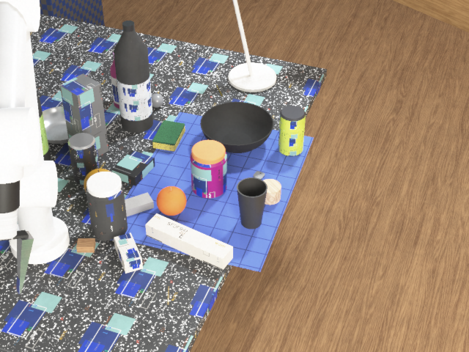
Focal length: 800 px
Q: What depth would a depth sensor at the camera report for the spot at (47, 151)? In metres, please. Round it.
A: 2.1 meters or so.
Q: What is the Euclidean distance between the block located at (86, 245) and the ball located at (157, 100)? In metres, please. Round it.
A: approx 0.6 meters
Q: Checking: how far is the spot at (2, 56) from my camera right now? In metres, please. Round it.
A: Depth: 1.4 meters.
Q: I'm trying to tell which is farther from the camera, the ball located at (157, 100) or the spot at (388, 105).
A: I think the spot at (388, 105).
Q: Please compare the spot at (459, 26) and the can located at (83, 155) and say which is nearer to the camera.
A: Going with the can located at (83, 155).
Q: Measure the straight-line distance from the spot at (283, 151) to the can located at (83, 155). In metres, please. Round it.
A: About 0.5 meters apart.
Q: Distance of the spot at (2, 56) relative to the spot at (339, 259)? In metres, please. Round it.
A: About 1.7 meters apart.
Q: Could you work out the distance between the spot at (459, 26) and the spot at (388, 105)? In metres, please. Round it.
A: Somewhere around 0.8 meters.
